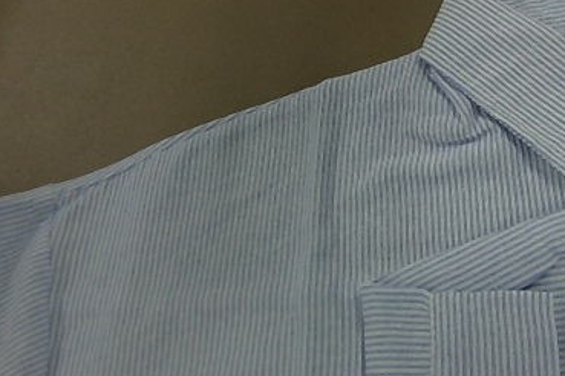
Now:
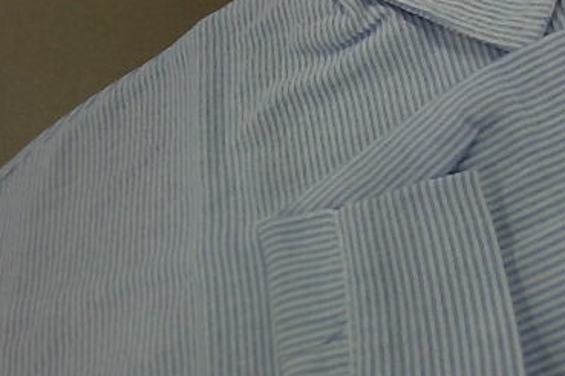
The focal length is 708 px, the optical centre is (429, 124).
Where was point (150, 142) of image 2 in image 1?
[265, 179]
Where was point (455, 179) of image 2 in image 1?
[533, 295]
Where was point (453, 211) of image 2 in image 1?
[526, 318]
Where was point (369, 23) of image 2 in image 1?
[477, 132]
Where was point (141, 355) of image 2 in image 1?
[243, 368]
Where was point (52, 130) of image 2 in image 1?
[173, 140]
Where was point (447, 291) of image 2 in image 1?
out of view
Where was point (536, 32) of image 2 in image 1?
out of view
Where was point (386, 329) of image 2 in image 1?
out of view
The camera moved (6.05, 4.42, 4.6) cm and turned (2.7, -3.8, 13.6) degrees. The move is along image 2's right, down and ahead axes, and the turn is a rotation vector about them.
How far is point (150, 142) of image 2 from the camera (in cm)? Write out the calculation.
Match in image 1: (265, 179)
Lens distortion: small
Corrected for the turn = (265, 179) rotated by (-2.7, 3.8, -13.6) degrees = (334, 243)
Parallax in x = 334 - 150 = 184 px
Pixels from centre = 334 - 429 = -95 px
Depth = (focal length × move right - pixels from centre × move ahead) / parallax = (708 × 6.05 - (-95) × 4.6) / 184 = (4283.4 - (-437)) / 184 = 4720.4 / 184 = 25.7 cm
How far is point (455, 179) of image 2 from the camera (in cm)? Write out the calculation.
Match in image 1: (533, 295)
Lens distortion: small
Corrected for the turn = (533, 295) rotated by (-2.7, 3.8, -13.6) degrees = (625, 297)
Parallax in x = 625 - 455 = 170 px
Pixels from centre = 625 - 429 = 196 px
Depth = (focal length × move right - pixels from centre × move ahead) / parallax = (708 × 6.05 - 196 × 4.6) / 170 = (4283.4 - 901.6) / 170 = 3381.8 / 170 = 19.9 cm
